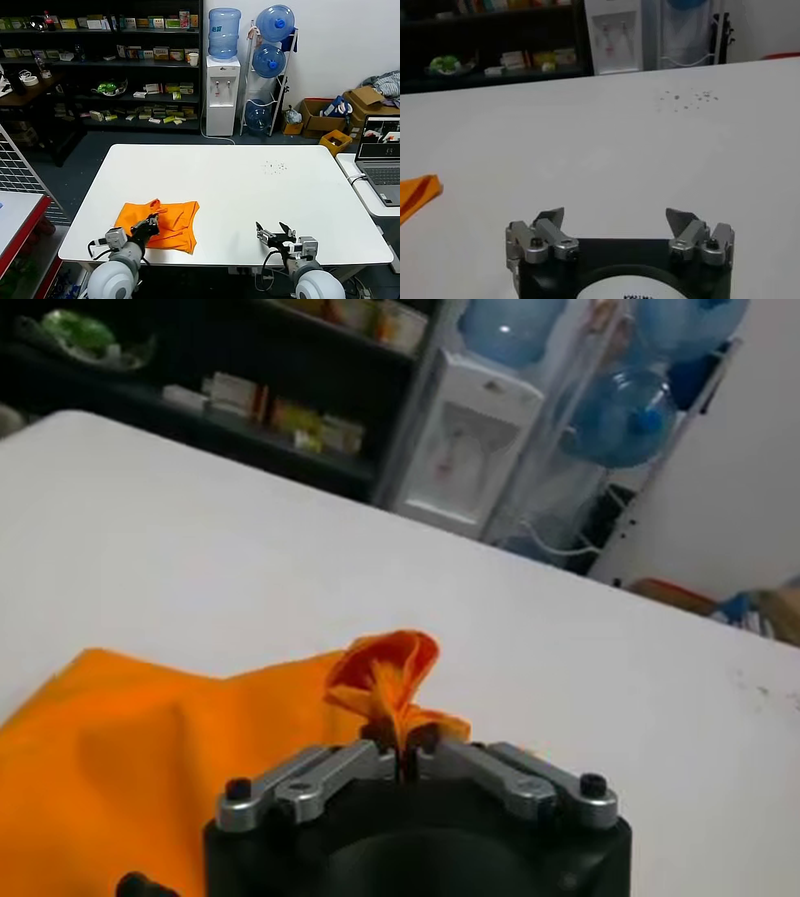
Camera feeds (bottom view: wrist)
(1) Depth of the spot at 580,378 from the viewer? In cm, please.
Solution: 155.4
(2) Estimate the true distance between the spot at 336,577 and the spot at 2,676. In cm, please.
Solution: 27.8
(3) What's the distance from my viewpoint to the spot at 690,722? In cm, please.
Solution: 52.0
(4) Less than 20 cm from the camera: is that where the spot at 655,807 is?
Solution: No
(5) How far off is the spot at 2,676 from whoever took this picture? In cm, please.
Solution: 28.9
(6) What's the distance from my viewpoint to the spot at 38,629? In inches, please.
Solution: 12.8
